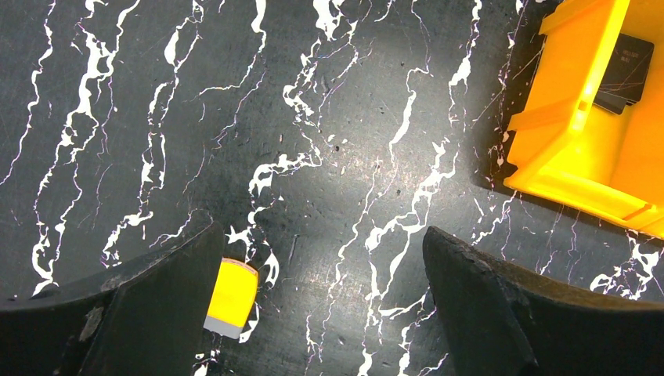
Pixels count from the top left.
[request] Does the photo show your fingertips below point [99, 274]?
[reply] No
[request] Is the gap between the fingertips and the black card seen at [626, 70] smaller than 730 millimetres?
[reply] Yes
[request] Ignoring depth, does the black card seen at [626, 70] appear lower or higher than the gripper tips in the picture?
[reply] Higher
